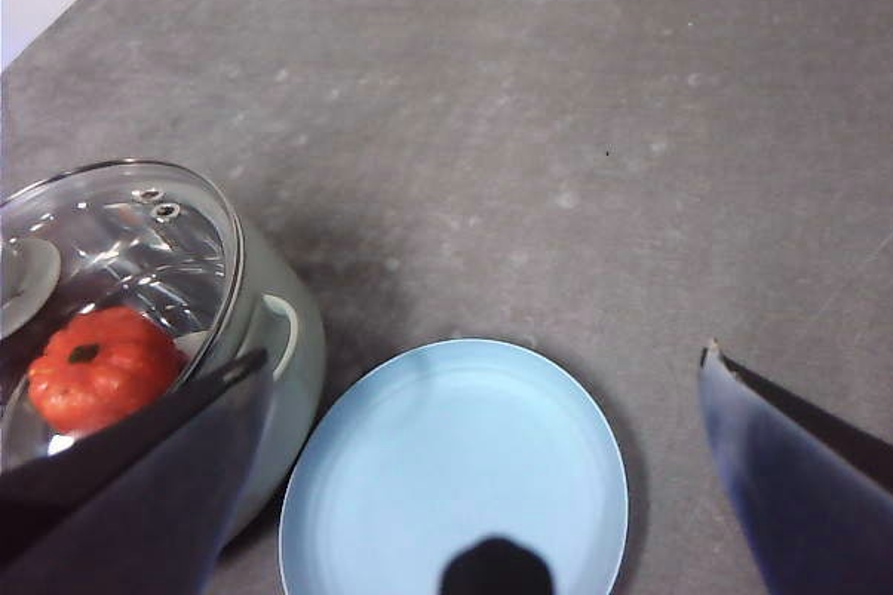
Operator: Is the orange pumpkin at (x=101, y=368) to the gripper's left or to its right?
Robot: left
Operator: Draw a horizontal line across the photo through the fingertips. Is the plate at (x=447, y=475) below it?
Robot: yes
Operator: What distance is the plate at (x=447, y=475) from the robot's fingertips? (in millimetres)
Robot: 297 mm
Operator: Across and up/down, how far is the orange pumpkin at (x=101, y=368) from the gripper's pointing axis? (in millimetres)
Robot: left 218 mm, then down 135 mm
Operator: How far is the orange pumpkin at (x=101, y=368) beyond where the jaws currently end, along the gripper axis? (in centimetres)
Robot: 21.4 cm
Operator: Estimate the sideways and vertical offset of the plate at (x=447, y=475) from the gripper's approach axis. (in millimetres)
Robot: left 23 mm, then down 209 mm
